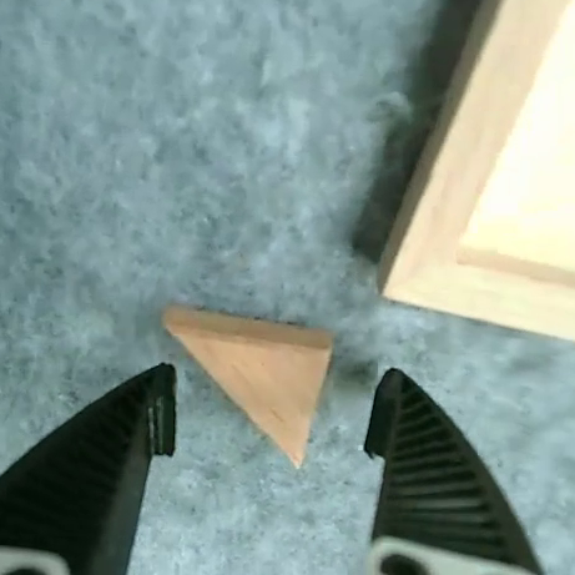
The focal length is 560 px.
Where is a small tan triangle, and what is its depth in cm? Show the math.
Location: (255, 357)
Endpoints: (226, 393), (296, 325)
Size in the image = √((296 − 226)² + (393 − 325)²) = 98 px
Physical size ≈ 2.1 cm
Depth = focal length × physical size ÷ size in the image = 560 × 2.1 ÷ 98 = 12.0 cm
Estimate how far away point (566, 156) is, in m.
0.093
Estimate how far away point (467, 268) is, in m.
0.098
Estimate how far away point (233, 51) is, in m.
0.095
